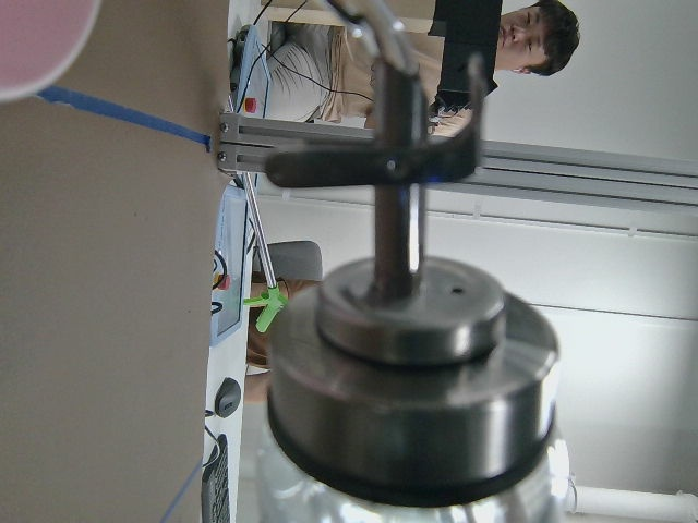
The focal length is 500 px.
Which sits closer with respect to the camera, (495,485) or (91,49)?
(495,485)

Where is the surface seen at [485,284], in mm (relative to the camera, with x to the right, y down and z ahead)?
(51, 9, 190)

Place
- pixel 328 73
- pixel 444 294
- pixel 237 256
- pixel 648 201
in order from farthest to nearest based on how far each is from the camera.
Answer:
pixel 328 73 → pixel 237 256 → pixel 648 201 → pixel 444 294

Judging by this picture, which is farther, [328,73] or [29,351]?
[328,73]

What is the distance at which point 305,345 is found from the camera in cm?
17.2

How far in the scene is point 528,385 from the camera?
0.523ft

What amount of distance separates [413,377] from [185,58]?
0.422 meters

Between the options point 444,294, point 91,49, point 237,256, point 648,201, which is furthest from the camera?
point 237,256

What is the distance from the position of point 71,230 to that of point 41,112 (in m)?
0.074

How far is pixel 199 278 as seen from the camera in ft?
1.870

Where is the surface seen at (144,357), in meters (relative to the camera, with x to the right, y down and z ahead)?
(-0.181, 0.086, 0.443)

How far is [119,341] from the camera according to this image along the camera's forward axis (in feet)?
1.288

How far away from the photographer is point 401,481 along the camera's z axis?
148 millimetres

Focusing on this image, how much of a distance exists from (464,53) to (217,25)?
0.772 m

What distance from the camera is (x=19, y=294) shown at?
0.271 metres

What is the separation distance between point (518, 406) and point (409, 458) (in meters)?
0.038

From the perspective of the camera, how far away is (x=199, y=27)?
49.5 centimetres

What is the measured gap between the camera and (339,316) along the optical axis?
16.6 centimetres

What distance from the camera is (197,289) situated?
570 mm

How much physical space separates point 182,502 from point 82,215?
41.7cm

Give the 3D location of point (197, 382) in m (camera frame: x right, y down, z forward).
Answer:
(-0.183, 0.148, 0.605)

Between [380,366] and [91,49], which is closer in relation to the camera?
[380,366]

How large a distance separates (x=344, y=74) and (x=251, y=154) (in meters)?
1.124
